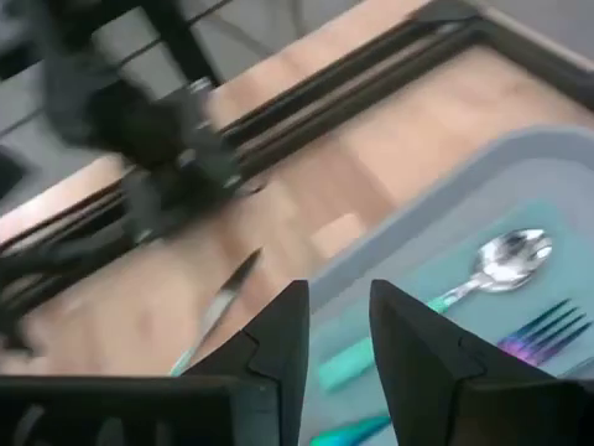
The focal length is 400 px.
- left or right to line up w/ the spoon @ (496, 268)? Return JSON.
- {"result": "right"}
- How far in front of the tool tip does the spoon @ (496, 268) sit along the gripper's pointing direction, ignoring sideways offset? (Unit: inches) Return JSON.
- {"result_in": 7.1}
